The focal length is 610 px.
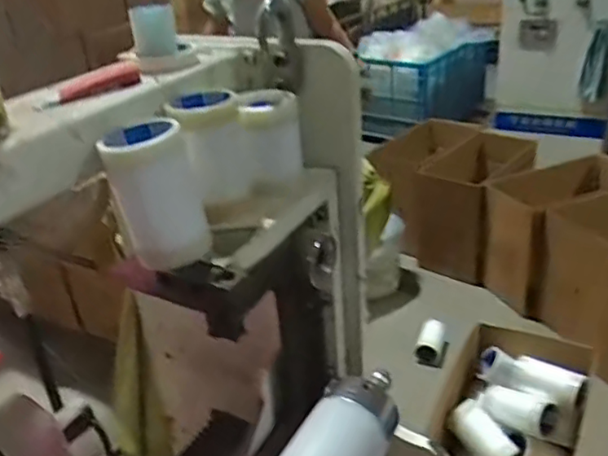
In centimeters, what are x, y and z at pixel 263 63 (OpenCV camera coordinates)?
(-4.9, -19.9, 73.5)

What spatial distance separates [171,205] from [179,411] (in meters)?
0.813

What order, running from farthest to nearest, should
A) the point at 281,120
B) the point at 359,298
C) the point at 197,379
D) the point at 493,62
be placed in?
1. the point at 493,62
2. the point at 197,379
3. the point at 359,298
4. the point at 281,120

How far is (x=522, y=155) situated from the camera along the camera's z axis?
1.836 m

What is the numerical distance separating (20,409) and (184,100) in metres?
0.364

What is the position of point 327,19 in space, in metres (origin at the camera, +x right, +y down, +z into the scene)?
(0.051, -0.462, 1.350)

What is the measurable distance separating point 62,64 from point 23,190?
1.073 m

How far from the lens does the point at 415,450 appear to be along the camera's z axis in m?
1.045

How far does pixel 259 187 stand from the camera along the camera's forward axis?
0.742m

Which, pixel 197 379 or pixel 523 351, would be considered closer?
pixel 197 379

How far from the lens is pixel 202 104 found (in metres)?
0.695

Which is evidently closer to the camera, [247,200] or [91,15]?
[247,200]

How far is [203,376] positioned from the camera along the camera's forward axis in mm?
1235

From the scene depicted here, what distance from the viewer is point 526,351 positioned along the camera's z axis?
1.406m

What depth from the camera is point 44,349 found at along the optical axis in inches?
68.75

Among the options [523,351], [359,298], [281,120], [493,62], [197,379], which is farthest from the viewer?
[493,62]

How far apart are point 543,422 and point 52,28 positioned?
1.425 metres

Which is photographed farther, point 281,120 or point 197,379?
point 197,379

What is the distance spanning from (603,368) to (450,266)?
2.278ft

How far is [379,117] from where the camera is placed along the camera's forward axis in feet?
7.524

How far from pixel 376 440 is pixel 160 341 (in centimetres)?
79.9

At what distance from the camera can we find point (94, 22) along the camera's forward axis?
1.510 m

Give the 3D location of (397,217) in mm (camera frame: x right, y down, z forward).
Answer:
(312, -34, 2039)
